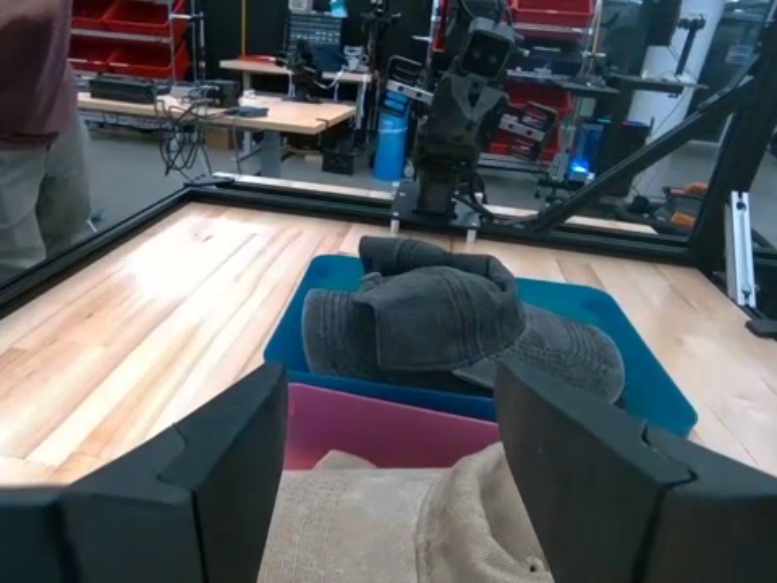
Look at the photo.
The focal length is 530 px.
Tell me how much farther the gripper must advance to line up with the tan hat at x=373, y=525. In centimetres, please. 8.6 cm
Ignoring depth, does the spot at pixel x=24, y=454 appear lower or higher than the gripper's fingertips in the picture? lower
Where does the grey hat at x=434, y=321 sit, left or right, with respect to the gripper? right
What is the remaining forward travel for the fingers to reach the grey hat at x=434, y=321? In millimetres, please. 234 mm
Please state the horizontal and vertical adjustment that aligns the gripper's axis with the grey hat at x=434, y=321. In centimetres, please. 4.8 cm right / 8.3 cm down
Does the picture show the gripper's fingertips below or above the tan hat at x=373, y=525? above
